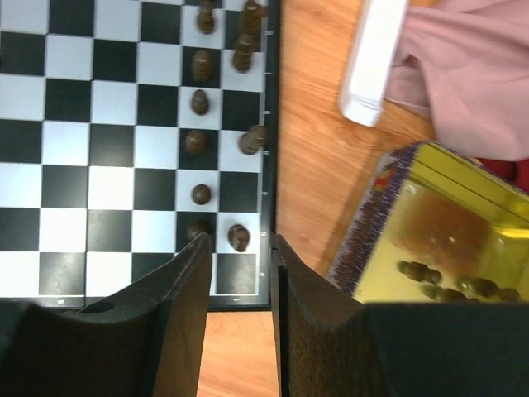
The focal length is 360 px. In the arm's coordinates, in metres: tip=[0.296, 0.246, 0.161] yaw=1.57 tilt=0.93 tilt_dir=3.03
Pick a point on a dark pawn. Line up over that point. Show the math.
Dark pawn: pixel (239, 236)
Going straight down, the gripper lands at: (223, 230)
Error right in the picture ≈ 0.010 m
Error up in the picture ≈ -0.003 m
Picture right, in the arm's axes = (cos(yaw), sin(yaw)) = (cos(1.57), sin(1.57)) = (0.001, 1.000)
Picture up, in the arm's axes = (-sin(yaw), cos(yaw)) = (-1.000, 0.001)
Move = error right × picture right + error up × picture up = 0.010 × (0.001, 1.000) + (-0.003) × (-1.000, 0.001) = (0.003, 0.010) m
Goal = tip + move = (0.296, 0.246) + (0.003, 0.010) = (0.299, 0.256) m
Distance to move = √(0.003² + 0.010²) = 0.010 m
Already lined up (within 0.02 m)? 0.010 < 0.02, so yes
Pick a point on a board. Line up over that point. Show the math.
Board: pixel (86, 169)
Going straight down, the gripper lands at: (223, 230)
Error right in the picture ≈ -0.100 m
Error up in the picture ≈ 0.044 m
Picture right, in the arm's axes = (cos(yaw), sin(yaw)) = (cos(1.57), sin(1.57)) = (0.001, 1.000)
Picture up, in the arm's axes = (-sin(yaw), cos(yaw)) = (-1.000, 0.001)
Move = error right × picture right + error up × picture up = -0.100 × (0.001, 1.000) + 0.044 × (-1.000, 0.001) = (-0.044, -0.100) m
Goal = tip + move = (0.296, 0.246) + (-0.044, -0.100) = (0.252, 0.146) m
Distance to move = √((-0.044)² + (-0.100)²) = 0.109 m
Already lined up (within 0.02 m)? 0.109 ≥ 0.02, so no
